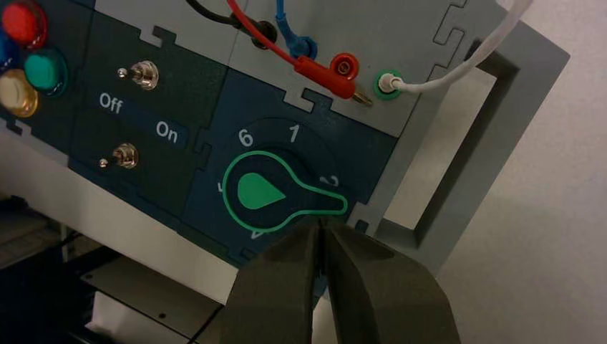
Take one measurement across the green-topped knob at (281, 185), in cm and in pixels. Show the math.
Actual size ≈ 3.4 cm
Opposite edges: (274, 153), (290, 221)
Apparent size = √((290 - 274)² + (221 - 153)²) = 70 px
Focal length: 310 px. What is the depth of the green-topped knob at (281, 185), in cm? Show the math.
Depth = focal length × actual size / apparent size = 310 × 3.4 / 70 = 15.1 cm
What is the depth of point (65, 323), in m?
0.361
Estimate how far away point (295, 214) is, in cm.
14.8
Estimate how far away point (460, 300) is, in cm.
23.3
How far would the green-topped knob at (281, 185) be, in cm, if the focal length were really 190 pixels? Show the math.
Depth = focal length × actual size / apparent size = 190 × 3.4 / 70 = 9.2 cm
